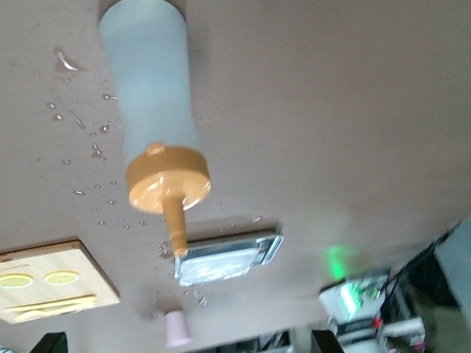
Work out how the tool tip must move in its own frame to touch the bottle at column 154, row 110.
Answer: 2.9 cm to the left, then 9.6 cm up, then 11.5 cm forward
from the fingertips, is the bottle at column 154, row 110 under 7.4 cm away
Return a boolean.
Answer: False
